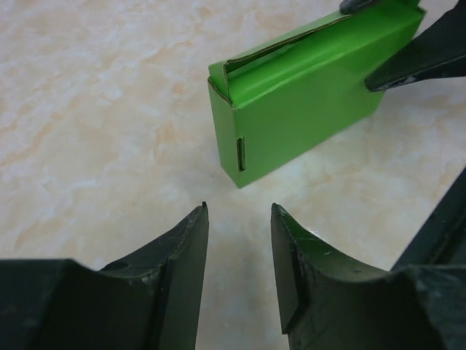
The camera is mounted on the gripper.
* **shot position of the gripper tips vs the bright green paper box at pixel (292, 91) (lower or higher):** lower
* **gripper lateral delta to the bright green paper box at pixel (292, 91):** 0.027 metres to the right
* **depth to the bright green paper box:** 0.146 metres
